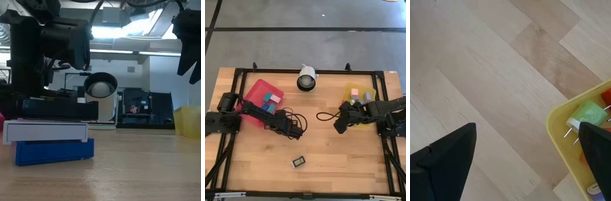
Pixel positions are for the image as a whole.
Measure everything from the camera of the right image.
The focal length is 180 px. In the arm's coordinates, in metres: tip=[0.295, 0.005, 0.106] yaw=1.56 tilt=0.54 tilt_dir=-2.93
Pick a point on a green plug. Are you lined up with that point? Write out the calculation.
Green plug: pixel (589, 114)
Spot straight below the gripper: (534, 131)
Gap right in the image ≈ 0.059 m
Gap up in the image ≈ 0.019 m
Image right, in the arm's axes = (cos(yaw), sin(yaw)) = (cos(1.56), sin(1.56)) = (0.011, 1.000)
Image up, in the arm's axes = (-sin(yaw), cos(yaw)) = (-1.000, 0.011)
Move = gap right × image right + gap up × image up = 0.059 × (0.011, 1.000) + 0.019 × (-1.000, 0.011) = (-0.018, 0.059) m
New position = tip + move = (0.295, 0.005) + (-0.018, 0.059) = (0.277, 0.064) m
Distance to move = √((-0.018)² + 0.059²) = 0.062 m
Lined up (within 0.02 m)? 0.062 ≥ 0.02, so no
